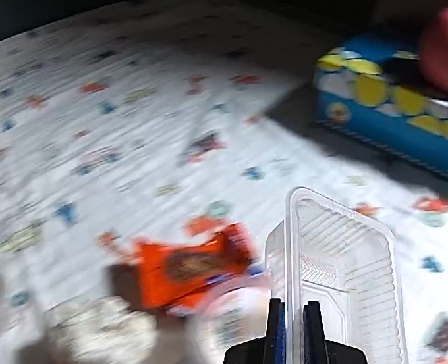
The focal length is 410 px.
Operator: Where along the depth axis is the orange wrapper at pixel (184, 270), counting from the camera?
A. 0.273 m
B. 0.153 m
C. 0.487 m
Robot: A.
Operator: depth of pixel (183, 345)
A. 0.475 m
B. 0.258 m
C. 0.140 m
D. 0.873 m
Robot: B.
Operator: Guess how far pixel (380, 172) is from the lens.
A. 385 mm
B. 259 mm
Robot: A.
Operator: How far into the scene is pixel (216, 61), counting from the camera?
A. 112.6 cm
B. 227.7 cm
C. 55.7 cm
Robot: C.
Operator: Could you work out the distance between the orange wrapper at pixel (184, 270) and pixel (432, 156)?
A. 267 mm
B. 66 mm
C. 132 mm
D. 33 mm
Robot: A.
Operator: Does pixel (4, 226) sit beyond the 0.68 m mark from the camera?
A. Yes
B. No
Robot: B.
